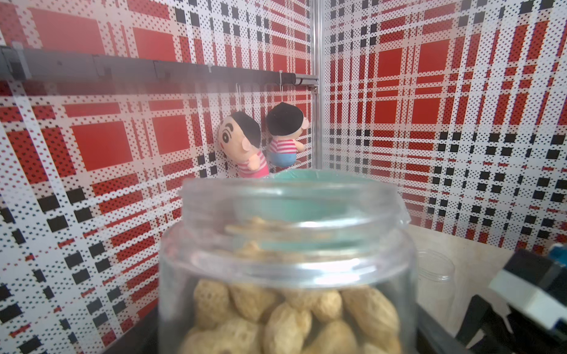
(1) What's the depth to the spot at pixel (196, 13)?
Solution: 432 millimetres.
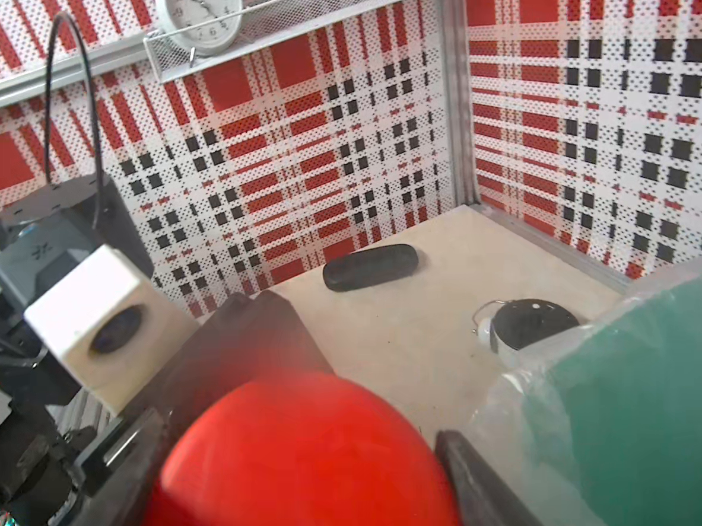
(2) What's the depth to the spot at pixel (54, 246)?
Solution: 119 millimetres.
